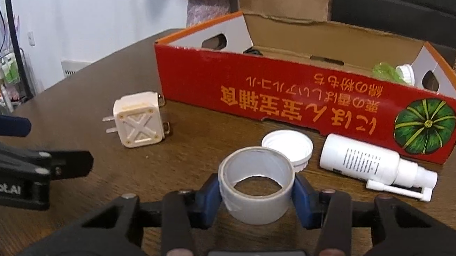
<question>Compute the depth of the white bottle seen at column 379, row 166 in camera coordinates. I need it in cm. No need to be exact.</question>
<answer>It's about 17cm away.</answer>
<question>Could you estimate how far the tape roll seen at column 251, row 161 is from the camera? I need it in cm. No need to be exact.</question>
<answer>Close to 16cm.</answer>
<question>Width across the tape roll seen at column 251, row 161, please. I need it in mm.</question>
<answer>Maybe 37mm.</answer>
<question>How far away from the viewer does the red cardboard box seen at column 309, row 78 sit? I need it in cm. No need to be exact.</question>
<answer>Roughly 22cm.</answer>
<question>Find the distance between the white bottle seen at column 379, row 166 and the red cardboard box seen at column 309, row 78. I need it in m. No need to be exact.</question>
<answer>approx 0.09m</answer>
